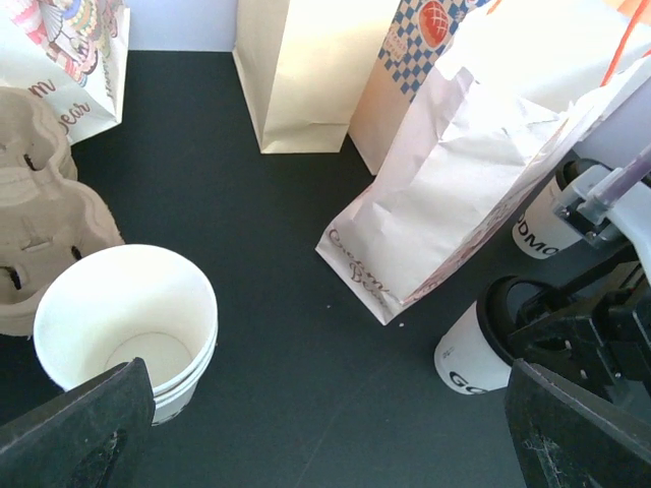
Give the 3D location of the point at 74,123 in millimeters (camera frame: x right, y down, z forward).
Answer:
(-245, -120, 384)

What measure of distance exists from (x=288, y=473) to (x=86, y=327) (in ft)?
0.618

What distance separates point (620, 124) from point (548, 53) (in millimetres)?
573

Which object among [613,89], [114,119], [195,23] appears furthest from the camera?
[195,23]

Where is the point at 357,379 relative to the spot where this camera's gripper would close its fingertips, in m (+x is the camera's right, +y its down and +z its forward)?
(0.028, 0.091, 0.276)

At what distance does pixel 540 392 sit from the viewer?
80mm

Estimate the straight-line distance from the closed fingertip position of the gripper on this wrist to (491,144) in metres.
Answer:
0.180

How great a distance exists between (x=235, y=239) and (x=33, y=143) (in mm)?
197

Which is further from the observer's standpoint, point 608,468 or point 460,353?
point 460,353

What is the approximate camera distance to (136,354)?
11.75 inches

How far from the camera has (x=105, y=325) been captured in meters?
0.262

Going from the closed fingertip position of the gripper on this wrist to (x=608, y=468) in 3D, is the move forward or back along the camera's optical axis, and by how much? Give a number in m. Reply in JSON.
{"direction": "back", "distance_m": 0.033}

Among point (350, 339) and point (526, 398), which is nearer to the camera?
point (526, 398)

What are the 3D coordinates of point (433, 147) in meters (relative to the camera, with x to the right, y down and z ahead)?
(0.065, -0.060, 0.243)

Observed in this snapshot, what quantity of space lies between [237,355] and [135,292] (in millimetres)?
126

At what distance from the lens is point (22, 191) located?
297 mm

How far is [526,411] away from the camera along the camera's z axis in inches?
3.39

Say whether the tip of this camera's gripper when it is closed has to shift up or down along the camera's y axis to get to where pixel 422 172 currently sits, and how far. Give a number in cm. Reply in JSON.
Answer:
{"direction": "up", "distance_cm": 8.1}

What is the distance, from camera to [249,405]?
0.334m

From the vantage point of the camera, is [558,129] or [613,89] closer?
[558,129]

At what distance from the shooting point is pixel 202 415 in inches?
12.60

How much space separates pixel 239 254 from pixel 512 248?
0.355m

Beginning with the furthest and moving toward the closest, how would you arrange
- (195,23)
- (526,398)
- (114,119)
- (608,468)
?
(195,23)
(114,119)
(526,398)
(608,468)

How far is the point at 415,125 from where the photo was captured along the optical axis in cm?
25.0

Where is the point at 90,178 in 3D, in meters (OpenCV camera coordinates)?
(-0.248, -0.072, 0.414)

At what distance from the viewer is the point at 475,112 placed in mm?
212

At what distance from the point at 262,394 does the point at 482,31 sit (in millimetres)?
316
